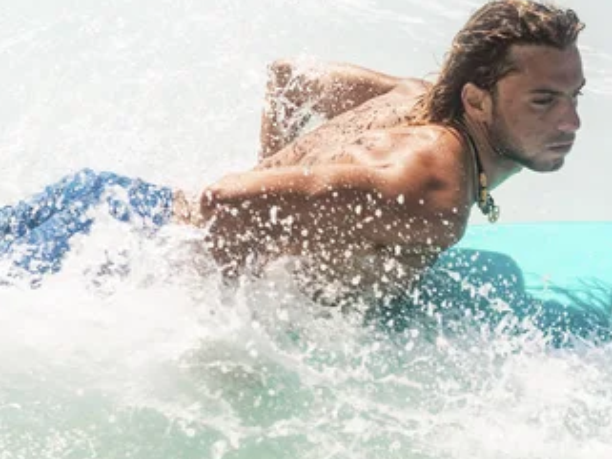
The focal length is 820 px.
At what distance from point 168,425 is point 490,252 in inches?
72.4

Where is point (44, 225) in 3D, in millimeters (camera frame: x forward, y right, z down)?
(2795, -907, -11)

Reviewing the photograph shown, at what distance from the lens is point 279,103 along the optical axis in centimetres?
358

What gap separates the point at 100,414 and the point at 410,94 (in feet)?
5.43

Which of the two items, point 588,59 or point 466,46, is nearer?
point 466,46

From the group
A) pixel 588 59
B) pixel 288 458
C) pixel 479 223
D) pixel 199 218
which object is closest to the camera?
pixel 288 458

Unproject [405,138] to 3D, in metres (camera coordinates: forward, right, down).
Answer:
(2.47, 0.29, -0.27)

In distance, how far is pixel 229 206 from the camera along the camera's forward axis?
2.39 meters

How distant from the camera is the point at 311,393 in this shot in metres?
2.59

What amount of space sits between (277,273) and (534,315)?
42.7 inches

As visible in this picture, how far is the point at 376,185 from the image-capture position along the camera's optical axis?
225cm

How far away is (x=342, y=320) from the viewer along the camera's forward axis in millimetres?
2876

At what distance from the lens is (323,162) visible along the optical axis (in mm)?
2494

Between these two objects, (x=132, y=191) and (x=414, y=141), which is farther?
(x=132, y=191)

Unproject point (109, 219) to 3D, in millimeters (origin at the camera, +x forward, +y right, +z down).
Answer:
(2807, -681, -32)

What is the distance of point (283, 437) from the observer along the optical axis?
7.74 feet

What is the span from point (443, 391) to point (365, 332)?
1.06 feet

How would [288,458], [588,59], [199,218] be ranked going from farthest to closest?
[588,59]
[199,218]
[288,458]

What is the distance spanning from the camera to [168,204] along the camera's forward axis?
9.47ft

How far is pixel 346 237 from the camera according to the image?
2.46 m

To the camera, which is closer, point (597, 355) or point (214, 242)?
point (214, 242)

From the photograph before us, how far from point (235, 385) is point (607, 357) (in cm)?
149

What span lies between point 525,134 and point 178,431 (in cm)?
137
